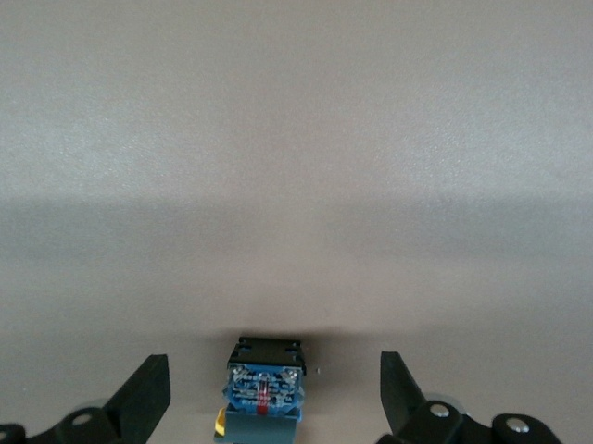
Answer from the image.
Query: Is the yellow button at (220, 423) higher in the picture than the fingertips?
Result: No.
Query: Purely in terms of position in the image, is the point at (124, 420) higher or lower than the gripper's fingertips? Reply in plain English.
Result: In the image, the point at (124, 420) appears lower than the gripper's fingertips.
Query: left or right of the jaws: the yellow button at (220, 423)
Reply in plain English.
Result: Relative to the gripper, the yellow button at (220, 423) is on the left.
